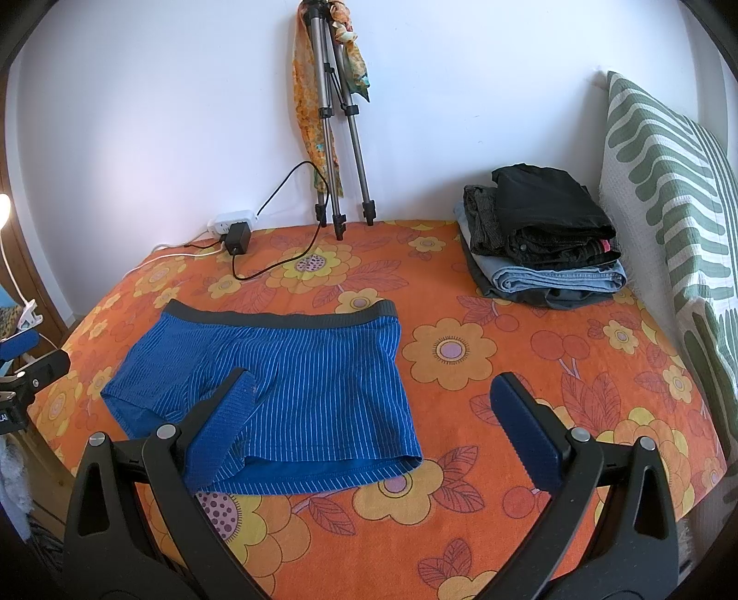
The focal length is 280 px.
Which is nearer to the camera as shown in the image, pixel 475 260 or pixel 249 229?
pixel 475 260

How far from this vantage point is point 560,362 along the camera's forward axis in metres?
0.26

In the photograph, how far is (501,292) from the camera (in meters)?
0.35

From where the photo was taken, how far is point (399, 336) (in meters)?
0.30

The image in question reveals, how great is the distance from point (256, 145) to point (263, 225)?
0.19 m

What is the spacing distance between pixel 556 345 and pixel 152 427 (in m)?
0.47

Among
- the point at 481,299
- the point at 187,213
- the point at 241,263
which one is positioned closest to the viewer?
the point at 481,299

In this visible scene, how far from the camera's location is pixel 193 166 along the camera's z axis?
0.55 meters

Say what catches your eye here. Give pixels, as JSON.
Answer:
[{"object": "green-patterned pillow", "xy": [669, 184]}]

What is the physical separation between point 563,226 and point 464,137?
302 millimetres

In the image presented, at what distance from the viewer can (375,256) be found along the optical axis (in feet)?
1.57

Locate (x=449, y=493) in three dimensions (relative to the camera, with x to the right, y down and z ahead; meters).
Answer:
(0.061, 0.155, 0.172)

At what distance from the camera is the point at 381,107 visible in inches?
18.41

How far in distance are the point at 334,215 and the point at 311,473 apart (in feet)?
1.42

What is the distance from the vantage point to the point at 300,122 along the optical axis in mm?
461

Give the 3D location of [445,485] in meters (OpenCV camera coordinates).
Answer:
(0.059, 0.151, 0.178)

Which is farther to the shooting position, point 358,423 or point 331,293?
point 331,293

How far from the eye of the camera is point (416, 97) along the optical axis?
1.472ft
